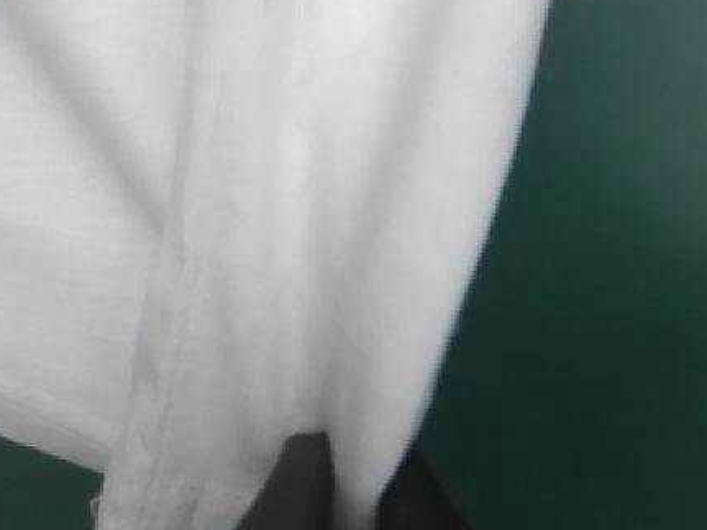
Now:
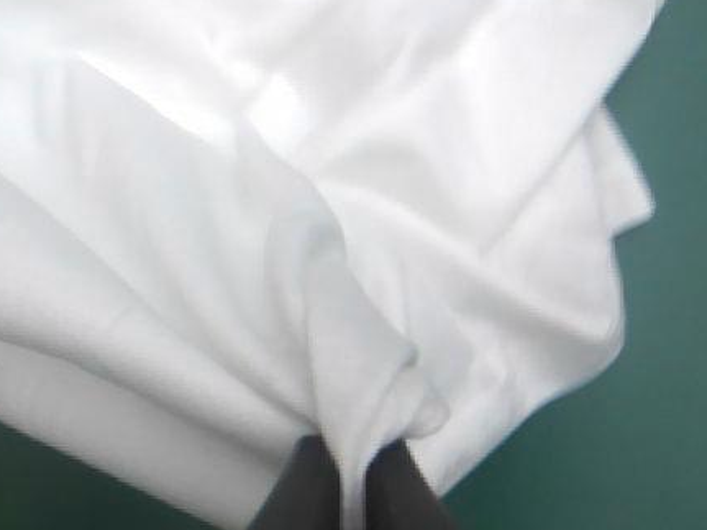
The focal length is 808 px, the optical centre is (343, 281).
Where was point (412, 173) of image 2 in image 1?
out of view
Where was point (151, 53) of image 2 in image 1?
out of view
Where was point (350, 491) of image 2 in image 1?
moved
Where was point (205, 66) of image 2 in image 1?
out of view
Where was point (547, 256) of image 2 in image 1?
out of view
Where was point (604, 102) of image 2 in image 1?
out of view
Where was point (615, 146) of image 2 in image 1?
out of view
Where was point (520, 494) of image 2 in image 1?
out of view
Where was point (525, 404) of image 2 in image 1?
out of view
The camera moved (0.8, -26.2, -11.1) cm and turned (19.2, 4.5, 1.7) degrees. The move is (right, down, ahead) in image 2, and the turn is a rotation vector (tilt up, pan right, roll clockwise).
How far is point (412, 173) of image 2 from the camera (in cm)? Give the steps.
Same point in image 1: out of view, so can't triangulate
Depth by eye ~ 24.3 cm
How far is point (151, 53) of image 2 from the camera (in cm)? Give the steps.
Same point in image 1: out of view, so can't triangulate
Depth by eye ~ 25.4 cm
